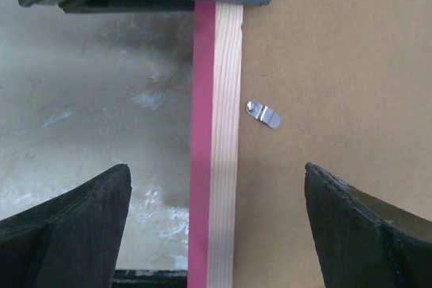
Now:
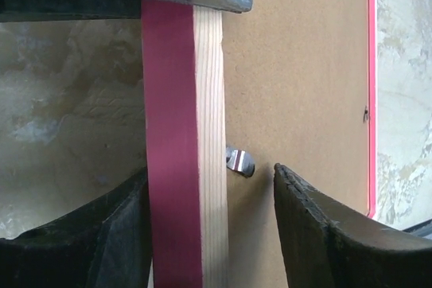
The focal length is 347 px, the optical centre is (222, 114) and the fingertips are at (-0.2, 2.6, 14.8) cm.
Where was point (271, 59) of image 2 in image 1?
[311, 41]
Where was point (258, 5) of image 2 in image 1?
out of view
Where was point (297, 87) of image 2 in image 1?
[345, 67]
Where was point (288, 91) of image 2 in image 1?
[332, 69]
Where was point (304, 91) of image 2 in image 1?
[357, 73]
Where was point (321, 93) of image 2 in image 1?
[386, 77]
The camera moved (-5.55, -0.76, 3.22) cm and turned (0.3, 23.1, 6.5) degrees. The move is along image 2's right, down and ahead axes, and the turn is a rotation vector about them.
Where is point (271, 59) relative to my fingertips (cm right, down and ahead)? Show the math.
Match in image 1: (311, 41)
Lens distortion: small
With the camera's turn undone = (311, 41) rotated by (-0.3, -23.1, -6.5) degrees = (160, 43)
Parallax in x = 160 - 271 = -111 px
Pixels from centre = 160 - 222 = -62 px
Depth = (focal length * move right - pixels from centre * move ahead) / parallax = (347 * (-5.55) - (-62) * 3.22) / (-111) = (-1925.85 - (-199.64)) / (-111) = -1726.21 / (-111) = 15.6 cm
Right of the camera = (x - centre x) * depth / focal length = (271 - 222) * 15.6 / 347 = 2.2 cm
Down from the camera = (y - centre y) * depth / focal length = (59 - 114) * 15.6 / 347 = -2.5 cm
From the fingertips = (right, down, depth) - fingertips = (2.2, -2.5, 15.6) - (-0.2, 2.6, 14.8) = (2.4, -5.1, 0.8) cm
Between the fingers? no
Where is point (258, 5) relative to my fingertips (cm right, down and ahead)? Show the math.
Match in image 1: out of view, so can't triangulate
Estimated depth ≈ 15.0 cm
Right of the camera = (x - centre x) * depth / focal length = (258 - 222) * 15.0 / 347 = 1.6 cm
Down from the camera = (y - centre y) * depth / focal length = (5 - 114) * 15.0 / 347 = -4.7 cm
From the fingertips = (right, down, depth) - fingertips = (1.6, -4.7, 15.0) - (-0.2, 2.6, 14.8) = (1.8, -7.3, 0.2) cm
Between the fingers? no
